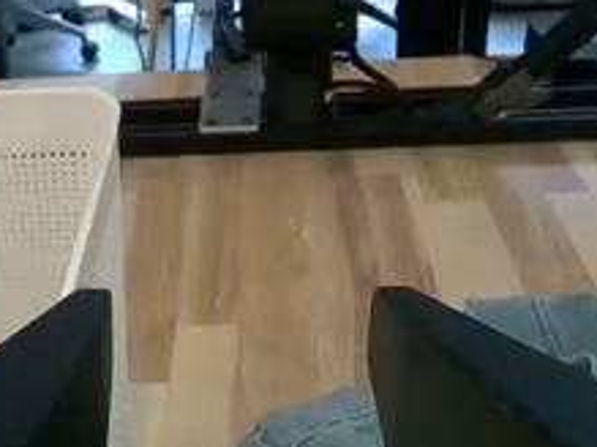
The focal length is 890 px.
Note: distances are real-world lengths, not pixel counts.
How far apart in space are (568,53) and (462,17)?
326 millimetres

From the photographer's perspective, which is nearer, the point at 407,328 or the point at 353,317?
the point at 407,328

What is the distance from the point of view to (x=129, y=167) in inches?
29.02

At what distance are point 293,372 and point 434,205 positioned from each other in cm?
20.5

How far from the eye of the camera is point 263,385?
20.45 inches

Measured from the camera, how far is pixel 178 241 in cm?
64.1

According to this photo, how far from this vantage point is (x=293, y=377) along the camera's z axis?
524 millimetres

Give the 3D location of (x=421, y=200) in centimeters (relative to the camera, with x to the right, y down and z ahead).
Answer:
(8.8, -1.8, 68.3)

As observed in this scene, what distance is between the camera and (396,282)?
599 mm

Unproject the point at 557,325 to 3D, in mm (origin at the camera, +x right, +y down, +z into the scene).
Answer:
(132, 53, 494)

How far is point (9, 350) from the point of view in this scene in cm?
8.3

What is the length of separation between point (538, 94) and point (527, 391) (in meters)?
0.713

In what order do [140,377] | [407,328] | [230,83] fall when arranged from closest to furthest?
[407,328]
[140,377]
[230,83]

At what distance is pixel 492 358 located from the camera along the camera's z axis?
87 mm

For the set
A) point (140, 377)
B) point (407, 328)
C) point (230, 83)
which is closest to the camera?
point (407, 328)

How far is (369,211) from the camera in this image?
0.673m

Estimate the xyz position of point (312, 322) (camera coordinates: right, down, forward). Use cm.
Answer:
(0.6, 6.2, 56.4)

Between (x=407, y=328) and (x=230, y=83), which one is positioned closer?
(x=407, y=328)

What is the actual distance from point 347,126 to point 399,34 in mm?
352

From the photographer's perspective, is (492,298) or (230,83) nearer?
(492,298)

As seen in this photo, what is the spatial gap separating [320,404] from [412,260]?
0.749ft

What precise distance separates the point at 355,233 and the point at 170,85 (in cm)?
28.0

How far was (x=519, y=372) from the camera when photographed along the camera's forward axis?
8.4 cm
